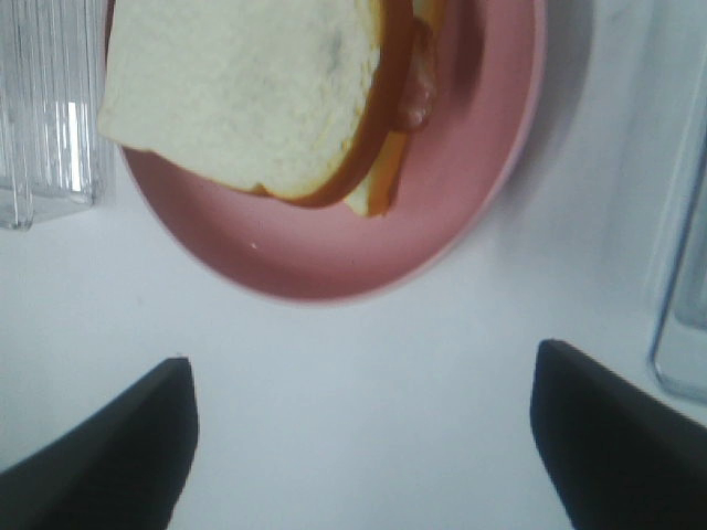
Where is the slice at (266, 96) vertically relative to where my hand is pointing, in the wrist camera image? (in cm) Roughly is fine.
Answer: up by 5 cm
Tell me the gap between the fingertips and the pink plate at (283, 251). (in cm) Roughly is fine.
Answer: 15 cm
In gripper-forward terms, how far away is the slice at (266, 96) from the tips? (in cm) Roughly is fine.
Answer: 10 cm
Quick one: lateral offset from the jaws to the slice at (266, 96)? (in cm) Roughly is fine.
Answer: left by 3 cm
